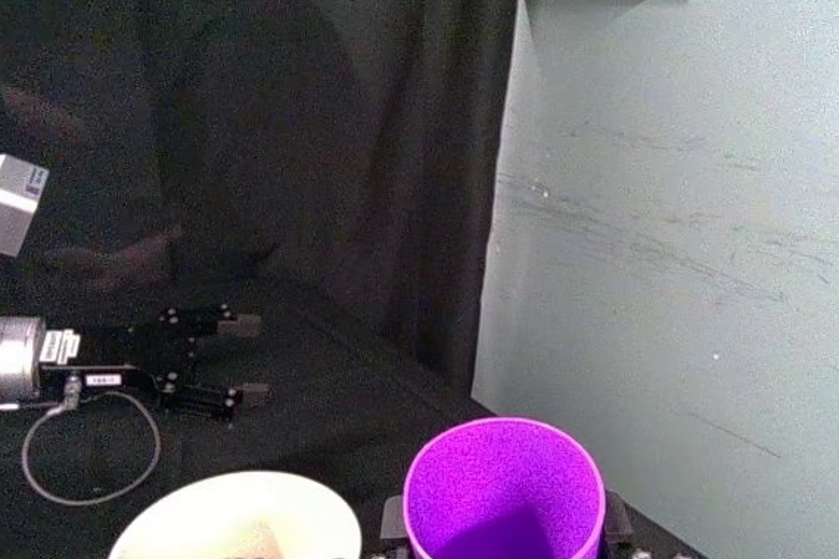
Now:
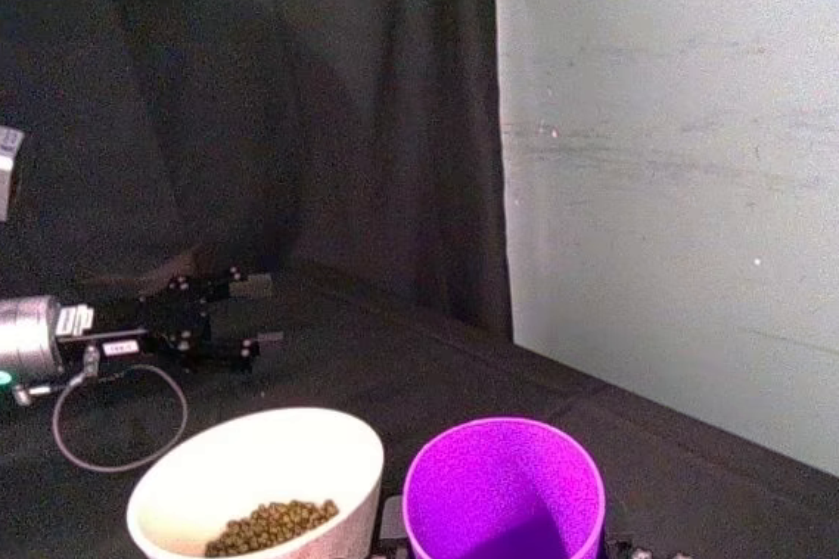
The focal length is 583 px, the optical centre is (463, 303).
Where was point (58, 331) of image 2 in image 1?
[42, 356]
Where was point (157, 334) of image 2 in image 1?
[143, 371]
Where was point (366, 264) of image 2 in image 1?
[341, 286]
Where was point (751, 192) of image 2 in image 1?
[720, 292]
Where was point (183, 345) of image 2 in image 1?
[169, 388]
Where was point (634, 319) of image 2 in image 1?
[592, 384]
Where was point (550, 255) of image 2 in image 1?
[522, 307]
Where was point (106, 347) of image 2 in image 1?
[89, 378]
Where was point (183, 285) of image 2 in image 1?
[173, 318]
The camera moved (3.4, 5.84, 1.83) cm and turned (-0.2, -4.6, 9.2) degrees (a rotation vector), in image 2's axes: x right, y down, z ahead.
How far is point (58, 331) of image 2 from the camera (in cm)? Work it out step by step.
Same point in image 1: (42, 356)
Lens distortion: small
Without the rotation = (42, 356) rotated by (0.2, 4.6, -9.2) degrees = (122, 411)
Parallax in y = 411 − 331 = 80 px
Pixels from centre = 411 − 303 = 108 px
Depth = (focal length × move down − pixels from centre × move ahead) ÷ parallax = (583 × 5.84 − 108 × 1.83) ÷ 80 = (3404.72 − 197.64) ÷ 80 = 3207.08 ÷ 80 = 40.1 cm
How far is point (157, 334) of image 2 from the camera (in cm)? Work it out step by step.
Same point in image 1: (143, 371)
Lens distortion: small
Without the rotation = (143, 371) rotated by (0.2, 4.6, -9.2) degrees = (215, 411)
Parallax in y = 411 − 334 = 77 px
Pixels from centre = 411 − 303 = 108 px
Depth = (focal length × move down − pixels from centre × move ahead) ÷ parallax = (583 × 5.84 − 108 × 1.83) ÷ 77 = (3404.72 − 197.64) ÷ 77 = 3207.08 ÷ 77 = 41.7 cm
